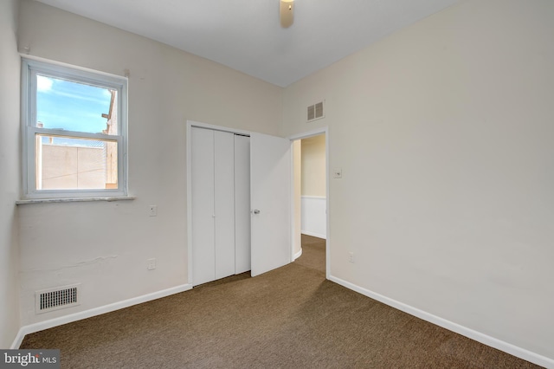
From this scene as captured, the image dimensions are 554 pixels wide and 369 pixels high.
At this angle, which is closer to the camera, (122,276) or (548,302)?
(548,302)

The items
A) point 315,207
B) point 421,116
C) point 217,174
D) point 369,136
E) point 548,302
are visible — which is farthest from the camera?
point 315,207

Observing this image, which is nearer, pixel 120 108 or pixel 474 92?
pixel 474 92

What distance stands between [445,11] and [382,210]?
6.56 feet

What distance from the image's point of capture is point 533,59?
165 centimetres

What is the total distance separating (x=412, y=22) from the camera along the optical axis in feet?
7.35

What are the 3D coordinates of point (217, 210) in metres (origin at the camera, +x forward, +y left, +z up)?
(3.07, 0.84, -0.37)

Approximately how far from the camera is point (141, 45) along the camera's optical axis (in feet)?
8.06

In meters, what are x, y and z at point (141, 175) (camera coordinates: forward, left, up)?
(2.44, 1.51, 0.10)

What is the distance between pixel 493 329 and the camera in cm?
180

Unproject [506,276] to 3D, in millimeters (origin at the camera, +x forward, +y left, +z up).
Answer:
(1752, -1849, -742)

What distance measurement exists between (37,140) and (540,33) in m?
4.27

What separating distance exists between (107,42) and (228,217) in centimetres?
240

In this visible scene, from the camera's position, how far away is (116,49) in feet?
7.61

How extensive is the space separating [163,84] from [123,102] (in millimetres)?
480

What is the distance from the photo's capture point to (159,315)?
7.20ft

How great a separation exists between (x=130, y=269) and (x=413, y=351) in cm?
278

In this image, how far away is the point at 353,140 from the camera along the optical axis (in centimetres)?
277

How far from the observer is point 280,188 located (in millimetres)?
3533

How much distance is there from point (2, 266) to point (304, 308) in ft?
8.13

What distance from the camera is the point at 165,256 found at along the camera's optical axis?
2590mm

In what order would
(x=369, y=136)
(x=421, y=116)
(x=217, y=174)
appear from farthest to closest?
(x=217, y=174)
(x=369, y=136)
(x=421, y=116)

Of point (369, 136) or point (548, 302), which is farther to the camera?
point (369, 136)
